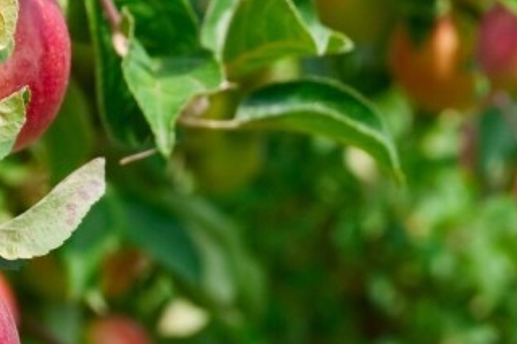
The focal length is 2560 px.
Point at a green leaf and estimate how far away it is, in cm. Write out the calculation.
Location: (320, 117)
Opposite edges: (246, 96), (391, 138)
Size in the image = √((391 − 246)² + (138 − 96)²) = 151 px
Real size ≈ 5.0 cm
Distance = focal length × real size / size in the image = 2560 × 5.0 / 151 = 84.8 cm
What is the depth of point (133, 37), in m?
0.811
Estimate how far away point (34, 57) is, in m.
0.714
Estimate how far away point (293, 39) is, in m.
0.837
